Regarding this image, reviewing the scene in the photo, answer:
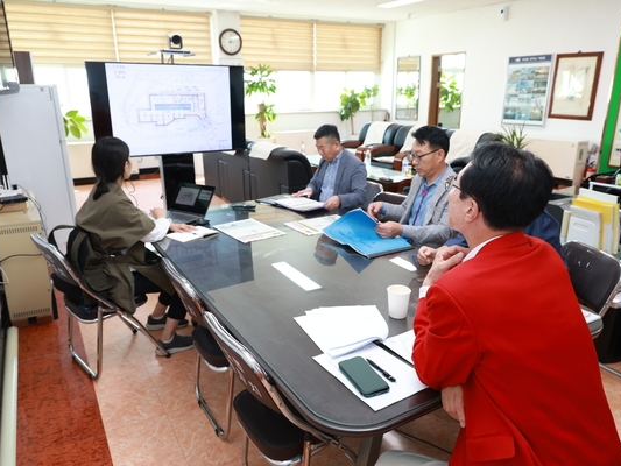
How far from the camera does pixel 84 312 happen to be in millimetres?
2417

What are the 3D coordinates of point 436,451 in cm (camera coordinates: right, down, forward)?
(56, 97, 202)

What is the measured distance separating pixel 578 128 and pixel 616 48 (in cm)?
111

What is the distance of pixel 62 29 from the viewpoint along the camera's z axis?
6.87 meters

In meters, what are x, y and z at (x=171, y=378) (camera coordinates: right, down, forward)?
(-0.77, 0.81, 2.50)

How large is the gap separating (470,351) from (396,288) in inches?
21.1

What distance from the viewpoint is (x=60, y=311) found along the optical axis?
330 cm

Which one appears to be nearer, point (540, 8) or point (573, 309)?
point (573, 309)

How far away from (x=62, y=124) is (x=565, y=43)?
260 inches

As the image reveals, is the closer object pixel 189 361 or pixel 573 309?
pixel 573 309

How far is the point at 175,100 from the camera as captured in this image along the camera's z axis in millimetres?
3189

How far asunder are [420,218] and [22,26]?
6924mm

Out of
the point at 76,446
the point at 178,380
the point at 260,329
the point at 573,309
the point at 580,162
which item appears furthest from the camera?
the point at 580,162

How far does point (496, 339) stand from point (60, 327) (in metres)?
2.96

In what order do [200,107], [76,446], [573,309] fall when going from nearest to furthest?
[573,309] < [76,446] < [200,107]

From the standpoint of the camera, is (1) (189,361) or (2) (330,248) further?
(1) (189,361)

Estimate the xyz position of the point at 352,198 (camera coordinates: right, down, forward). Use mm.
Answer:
(291, -240, 3160)

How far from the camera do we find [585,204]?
283 centimetres

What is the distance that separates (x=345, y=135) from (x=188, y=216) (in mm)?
7455

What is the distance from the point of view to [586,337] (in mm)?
1095

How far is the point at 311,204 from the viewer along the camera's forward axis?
9.93 feet

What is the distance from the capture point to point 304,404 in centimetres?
114

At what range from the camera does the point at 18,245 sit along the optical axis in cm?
293
